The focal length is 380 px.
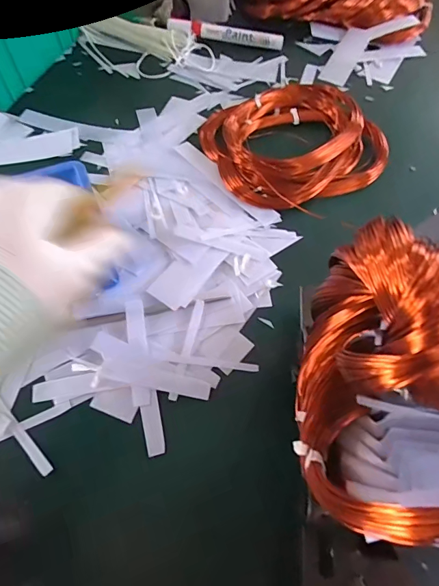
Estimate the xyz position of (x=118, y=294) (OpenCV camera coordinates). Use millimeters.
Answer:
(-81, 1, 307)

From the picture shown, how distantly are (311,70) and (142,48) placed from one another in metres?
0.210

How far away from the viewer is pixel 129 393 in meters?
0.274

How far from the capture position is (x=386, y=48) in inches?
19.58

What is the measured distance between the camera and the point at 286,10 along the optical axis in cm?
51.6

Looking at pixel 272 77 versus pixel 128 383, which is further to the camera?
pixel 272 77

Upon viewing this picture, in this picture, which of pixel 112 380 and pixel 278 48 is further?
pixel 278 48

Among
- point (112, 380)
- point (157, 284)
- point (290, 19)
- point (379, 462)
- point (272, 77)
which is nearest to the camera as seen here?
point (379, 462)

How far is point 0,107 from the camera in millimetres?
404

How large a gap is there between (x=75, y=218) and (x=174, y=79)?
1.085 feet

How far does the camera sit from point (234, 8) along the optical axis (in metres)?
0.527

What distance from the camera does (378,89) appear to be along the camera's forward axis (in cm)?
46.2

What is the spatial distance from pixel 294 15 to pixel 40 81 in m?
0.341

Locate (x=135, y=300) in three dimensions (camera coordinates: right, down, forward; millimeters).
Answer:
(-67, 6, 303)

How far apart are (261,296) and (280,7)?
1.436 feet

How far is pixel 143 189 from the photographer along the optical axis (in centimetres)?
36.2

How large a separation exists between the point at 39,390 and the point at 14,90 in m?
0.326

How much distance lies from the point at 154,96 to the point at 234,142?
129 mm

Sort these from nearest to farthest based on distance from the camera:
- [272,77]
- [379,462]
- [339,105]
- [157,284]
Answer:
[379,462] → [157,284] → [339,105] → [272,77]

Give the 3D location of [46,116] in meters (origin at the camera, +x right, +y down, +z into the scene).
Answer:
(-0.184, -0.188, 0.409)

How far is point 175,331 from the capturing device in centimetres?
29.6

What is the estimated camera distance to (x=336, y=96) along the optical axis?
417 mm

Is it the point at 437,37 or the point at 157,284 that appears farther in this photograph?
the point at 437,37
